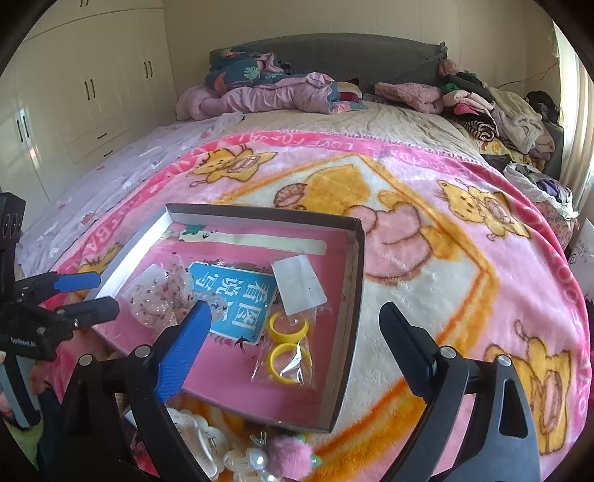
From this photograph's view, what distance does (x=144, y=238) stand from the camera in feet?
0.953

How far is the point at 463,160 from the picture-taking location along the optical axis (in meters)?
0.510

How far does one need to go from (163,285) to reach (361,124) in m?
0.919

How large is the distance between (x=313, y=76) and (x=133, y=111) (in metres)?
1.997

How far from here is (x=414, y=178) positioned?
42.2 cm

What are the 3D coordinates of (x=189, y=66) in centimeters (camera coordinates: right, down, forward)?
(-120.7, -204.1, 180.9)

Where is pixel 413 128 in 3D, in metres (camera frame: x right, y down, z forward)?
(0.501, -0.491, 0.786)

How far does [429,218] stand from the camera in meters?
0.315

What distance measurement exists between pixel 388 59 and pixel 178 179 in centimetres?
179.2

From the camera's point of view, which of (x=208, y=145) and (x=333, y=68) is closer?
(x=208, y=145)

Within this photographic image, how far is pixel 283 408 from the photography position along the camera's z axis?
149 millimetres

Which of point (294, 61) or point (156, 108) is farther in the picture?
point (156, 108)

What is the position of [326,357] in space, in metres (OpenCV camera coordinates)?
(0.027, 0.100, 0.181)

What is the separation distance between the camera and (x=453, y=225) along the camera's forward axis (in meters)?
0.298

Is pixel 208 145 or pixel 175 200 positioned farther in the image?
pixel 208 145

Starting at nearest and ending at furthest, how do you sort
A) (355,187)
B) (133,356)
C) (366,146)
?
(133,356), (355,187), (366,146)

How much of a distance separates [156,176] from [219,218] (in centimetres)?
35.2

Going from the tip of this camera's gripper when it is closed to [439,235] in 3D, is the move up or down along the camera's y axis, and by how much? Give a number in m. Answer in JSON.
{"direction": "up", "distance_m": 0.049}

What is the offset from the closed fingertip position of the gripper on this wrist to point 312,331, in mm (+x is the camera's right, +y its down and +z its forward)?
(15, 45, 72)

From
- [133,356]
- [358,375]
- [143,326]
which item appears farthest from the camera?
[143,326]

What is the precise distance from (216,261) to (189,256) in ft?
0.152

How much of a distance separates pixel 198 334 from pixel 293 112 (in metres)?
1.200

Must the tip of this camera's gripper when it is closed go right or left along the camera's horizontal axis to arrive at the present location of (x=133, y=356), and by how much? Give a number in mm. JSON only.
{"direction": "left", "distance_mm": 63}

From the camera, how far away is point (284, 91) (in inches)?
41.80

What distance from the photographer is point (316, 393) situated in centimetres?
15.7

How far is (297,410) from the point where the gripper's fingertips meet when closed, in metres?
0.099

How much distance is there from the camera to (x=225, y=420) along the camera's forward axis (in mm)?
146
